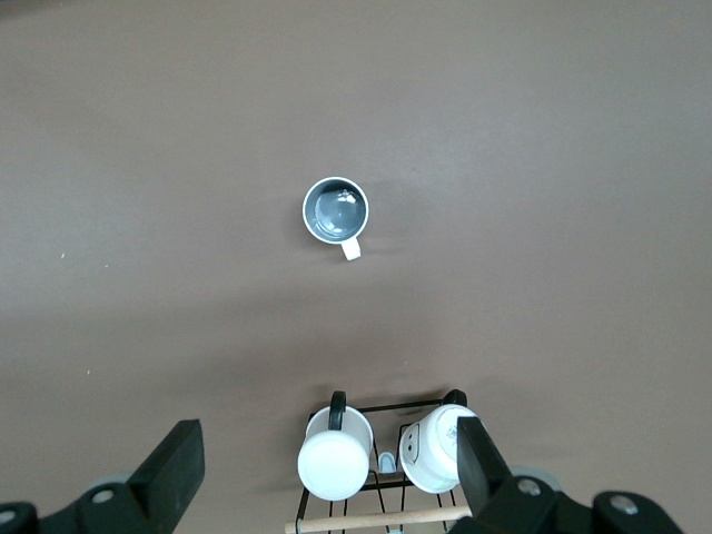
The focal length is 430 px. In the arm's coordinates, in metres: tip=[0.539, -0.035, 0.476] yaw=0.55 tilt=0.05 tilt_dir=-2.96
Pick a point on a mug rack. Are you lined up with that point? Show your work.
Mug rack: pixel (448, 512)
Where the gripper would land: (363, 277)
Error right in the image ≈ 0.102 m
Error up in the image ≈ -0.263 m
Image right, in the arm's axes = (cos(yaw), sin(yaw)) = (cos(0.55), sin(0.55)) = (0.853, 0.523)
Image up, in the arm's axes = (-sin(yaw), cos(yaw)) = (-0.523, 0.853)
Move = error right × image right + error up × image up = 0.102 × (0.853, 0.523) + (-0.263) × (-0.523, 0.853) = (0.225, -0.171) m
Target = tip + move = (0.539, -0.035) + (0.225, -0.171) = (0.764, -0.206) m
Length of the move = √(0.225² + (-0.171)²) = 0.283 m
Lined up (within 0.02 m)? 0.283 ≥ 0.02, so no
